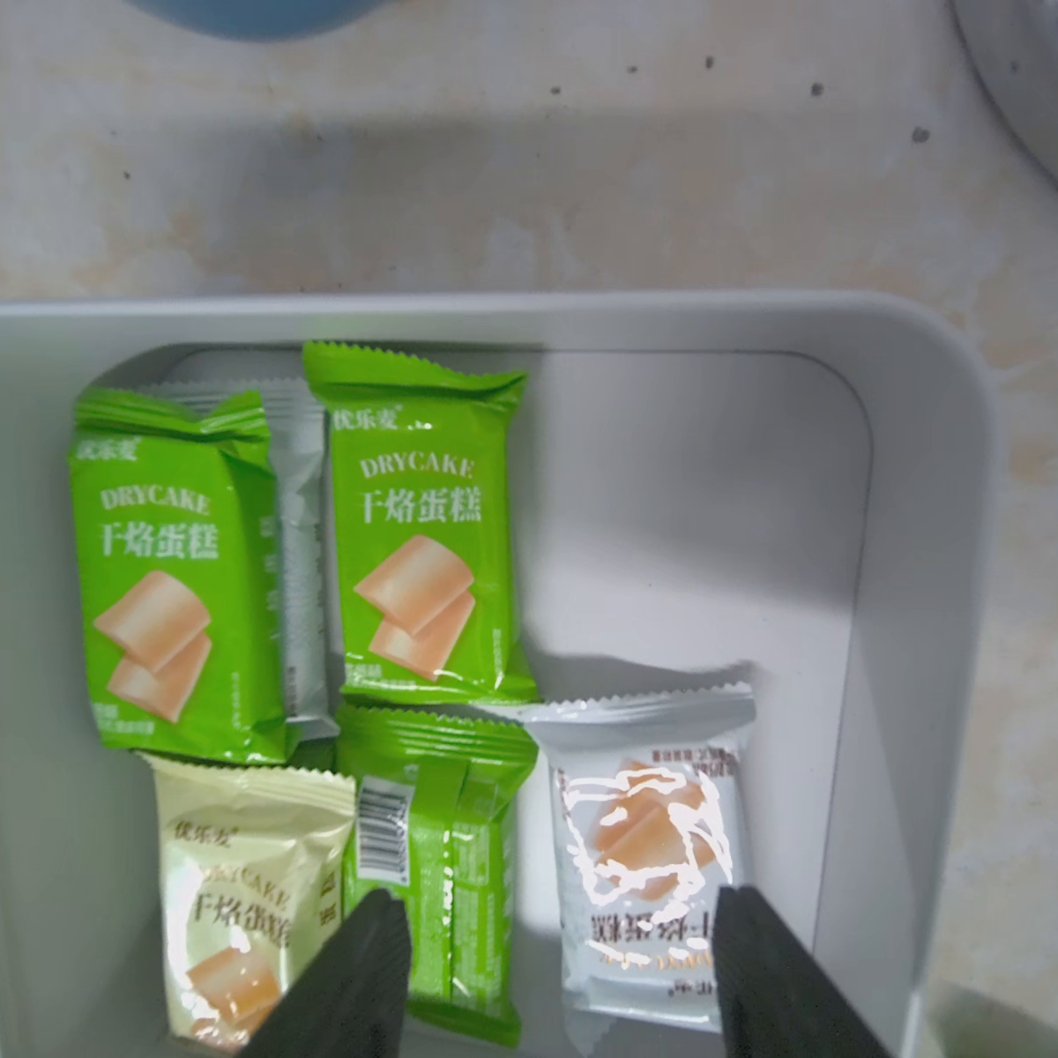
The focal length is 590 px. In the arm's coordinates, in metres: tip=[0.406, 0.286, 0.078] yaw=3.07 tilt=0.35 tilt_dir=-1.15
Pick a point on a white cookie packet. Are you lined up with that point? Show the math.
White cookie packet: pixel (643, 758)
Going straight down, the gripper lands at: (603, 746)
Offset right in the picture ≈ 0.009 m
Offset up in the picture ≈ -0.002 m
Picture right, in the arm's axes = (cos(yaw), sin(yaw)) = (cos(3.07), sin(3.07)) = (-0.997, 0.072)
Picture up, in the arm's axes = (-sin(yaw), cos(yaw)) = (-0.072, -0.997)
Move = offset right * picture right + offset up * picture up = 0.009 * (-0.997, 0.072) + (-0.002) * (-0.072, -0.997) = (-0.009, 0.003) m
Target = tip + move = (0.406, 0.286) + (-0.009, 0.003) = (0.397, 0.289) m
Distance to move = sqrt((-0.009)^2 + 0.003^2) = 0.009 m
Lined up (within 0.02 m)? 0.009 < 0.02, so yes
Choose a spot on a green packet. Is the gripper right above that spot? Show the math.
Green packet: pixel (420, 420)
Going straight down, the gripper lands at: (603, 746)
Offset right in the picture ≈ -0.040 m
Offset up in the picture ≈ 0.070 m
Picture right, in the arm's axes = (cos(yaw), sin(yaw)) = (cos(3.07), sin(3.07)) = (-0.997, 0.072)
Picture up, in the arm's axes = (-sin(yaw), cos(yaw)) = (-0.072, -0.997)
Move = offset right * picture right + offset up * picture up = -0.040 * (-0.997, 0.072) + 0.070 * (-0.072, -0.997) = (0.035, -0.073) m
Target = tip + move = (0.406, 0.286) + (0.035, -0.073) = (0.441, 0.213) m
Distance to move = sqrt(0.035^2 + (-0.073)^2) = 0.081 m
Lined up (within 0.02 m)? 0.081 >= 0.02, so no
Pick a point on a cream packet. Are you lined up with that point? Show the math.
Cream packet: pixel (255, 828)
Going straight down, the gripper lands at: (603, 746)
Offset right in the picture ≈ -0.082 m
Offset up in the picture ≈ -0.019 m
Picture right, in the arm's axes = (cos(yaw), sin(yaw)) = (cos(3.07), sin(3.07)) = (-0.997, 0.072)
Picture up, in the arm's axes = (-sin(yaw), cos(yaw)) = (-0.072, -0.997)
Move = offset right * picture right + offset up * picture up = -0.082 * (-0.997, 0.072) + (-0.019) * (-0.072, -0.997) = (0.083, 0.013) m
Target = tip + move = (0.406, 0.286) + (0.083, 0.013) = (0.489, 0.299) m
Distance to move = sqrt(0.083^2 + 0.013^2) = 0.084 m
Lined up (within 0.02 m)? 0.084 >= 0.02, so no
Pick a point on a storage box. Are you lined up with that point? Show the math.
Storage box: pixel (755, 450)
Going straight down, the gripper lands at: (603, 746)
Offset right in the picture ≈ 0.032 m
Offset up in the picture ≈ 0.065 m
Picture right, in the arm's axes = (cos(yaw), sin(yaw)) = (cos(3.07), sin(3.07)) = (-0.997, 0.072)
Picture up, in the arm's axes = (-sin(yaw), cos(yaw)) = (-0.072, -0.997)
Move = offset right * picture right + offset up * picture up = 0.032 * (-0.997, 0.072) + 0.065 * (-0.072, -0.997) = (-0.037, -0.063) m
Target = tip + move = (0.406, 0.286) + (-0.037, -0.063) = (0.369, 0.223) m
Distance to move = sqrt((-0.037)^2 + (-0.063)^2) = 0.073 m
Lined up (within 0.02 m)? 0.073 >= 0.02, so no
